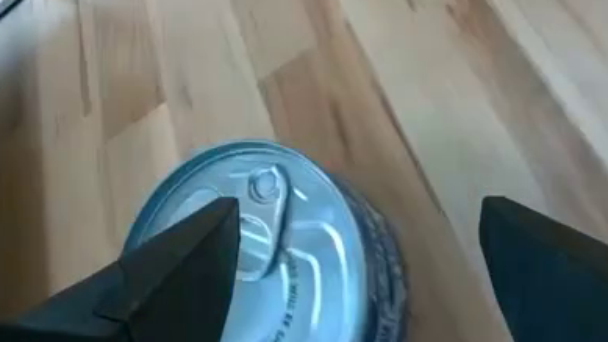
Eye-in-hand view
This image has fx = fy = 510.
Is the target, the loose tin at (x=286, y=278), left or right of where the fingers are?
Left.
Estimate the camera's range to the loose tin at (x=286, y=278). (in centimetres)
12.6 cm.
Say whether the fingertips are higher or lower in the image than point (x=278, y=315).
Higher.
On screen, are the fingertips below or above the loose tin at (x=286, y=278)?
Above.
